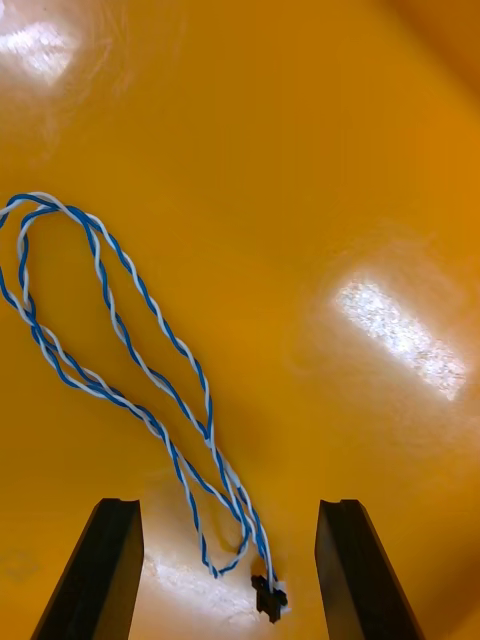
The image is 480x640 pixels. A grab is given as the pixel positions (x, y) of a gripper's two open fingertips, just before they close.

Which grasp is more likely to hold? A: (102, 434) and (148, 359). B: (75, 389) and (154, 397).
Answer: A

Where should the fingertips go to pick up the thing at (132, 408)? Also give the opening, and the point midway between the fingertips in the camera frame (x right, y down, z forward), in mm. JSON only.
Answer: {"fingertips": [[97, 430], [136, 355]], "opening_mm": 27, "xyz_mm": [-34, 22, 117]}

